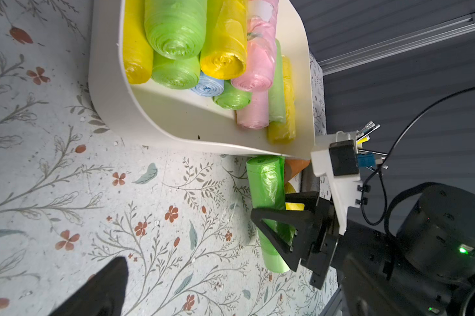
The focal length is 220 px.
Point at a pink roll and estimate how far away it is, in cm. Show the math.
Pixel: (252, 117)
Edges: (236, 110), (268, 110)
Size in the image = 268 - 236 = 32 px
Actual size: about 4.8 cm
Distance from the camera = focal length * actual size / size in the image = 220 * 4.8 / 32 = 33.0 cm
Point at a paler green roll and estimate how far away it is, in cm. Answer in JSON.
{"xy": [265, 166], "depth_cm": 26.1}
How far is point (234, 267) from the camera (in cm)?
30.9
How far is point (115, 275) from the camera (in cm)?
8.5
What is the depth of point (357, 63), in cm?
78.0
